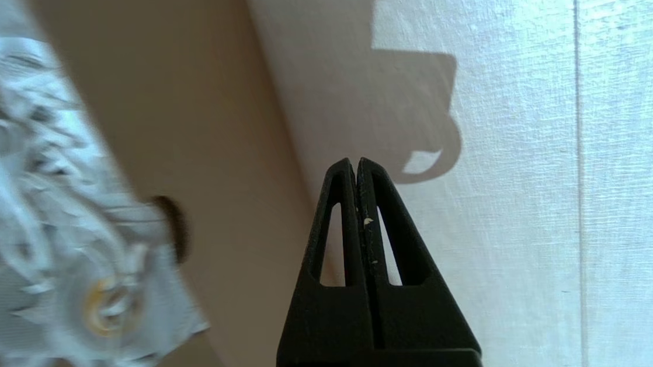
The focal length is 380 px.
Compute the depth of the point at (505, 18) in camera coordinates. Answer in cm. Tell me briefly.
17.1 centimeters.
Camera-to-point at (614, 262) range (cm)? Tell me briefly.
It's about 21.9 centimeters away.
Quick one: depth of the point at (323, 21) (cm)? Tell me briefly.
About 20.0 centimeters from the camera.
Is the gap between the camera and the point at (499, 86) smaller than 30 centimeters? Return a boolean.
True
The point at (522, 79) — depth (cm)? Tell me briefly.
The point at (522, 79) sits about 18.3 centimeters away.
